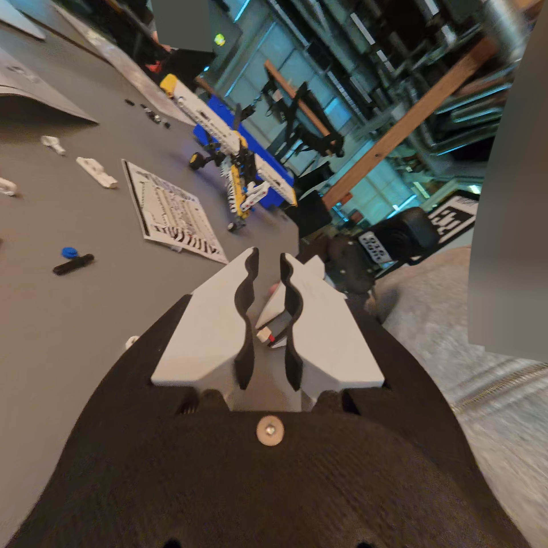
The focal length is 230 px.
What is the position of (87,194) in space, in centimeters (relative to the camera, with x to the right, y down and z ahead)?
(-15.7, -6.7, 19.3)

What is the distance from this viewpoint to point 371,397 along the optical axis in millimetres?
61

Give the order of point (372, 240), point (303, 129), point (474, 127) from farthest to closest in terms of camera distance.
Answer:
point (474, 127) > point (303, 129) > point (372, 240)

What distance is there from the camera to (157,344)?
74mm

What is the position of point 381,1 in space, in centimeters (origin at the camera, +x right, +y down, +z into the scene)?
(149.4, -379.1, 319.6)

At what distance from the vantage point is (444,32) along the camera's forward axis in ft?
7.130

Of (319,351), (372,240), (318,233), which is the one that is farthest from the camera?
(318,233)

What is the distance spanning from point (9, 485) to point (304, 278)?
127mm

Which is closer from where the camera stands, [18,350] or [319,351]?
[319,351]

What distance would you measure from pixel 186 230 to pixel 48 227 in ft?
0.401

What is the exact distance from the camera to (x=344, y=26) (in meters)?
3.726

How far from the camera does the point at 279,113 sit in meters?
2.035

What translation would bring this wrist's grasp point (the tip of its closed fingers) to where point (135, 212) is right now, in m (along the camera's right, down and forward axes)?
(-0.134, -0.045, 0.070)

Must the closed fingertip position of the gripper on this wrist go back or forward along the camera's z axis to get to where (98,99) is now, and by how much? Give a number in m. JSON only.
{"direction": "forward", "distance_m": 0.183}

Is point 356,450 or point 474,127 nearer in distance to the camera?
point 356,450

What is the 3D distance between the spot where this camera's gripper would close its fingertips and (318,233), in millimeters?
4995

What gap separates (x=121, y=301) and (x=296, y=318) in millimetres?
122

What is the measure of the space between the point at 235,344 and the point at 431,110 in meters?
3.442

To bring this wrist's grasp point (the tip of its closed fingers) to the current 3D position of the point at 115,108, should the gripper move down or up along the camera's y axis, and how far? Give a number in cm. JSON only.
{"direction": "up", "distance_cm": 24.7}

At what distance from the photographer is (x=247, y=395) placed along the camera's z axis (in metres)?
0.174

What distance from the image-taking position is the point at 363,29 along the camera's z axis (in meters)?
3.423

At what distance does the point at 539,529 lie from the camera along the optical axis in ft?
0.486

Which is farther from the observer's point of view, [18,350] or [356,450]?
[18,350]

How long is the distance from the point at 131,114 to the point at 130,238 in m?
0.338

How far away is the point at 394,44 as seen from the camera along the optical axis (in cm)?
340.0

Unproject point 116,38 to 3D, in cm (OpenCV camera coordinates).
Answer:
(-128.7, -191.9, 187.2)

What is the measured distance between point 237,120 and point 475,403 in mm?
519
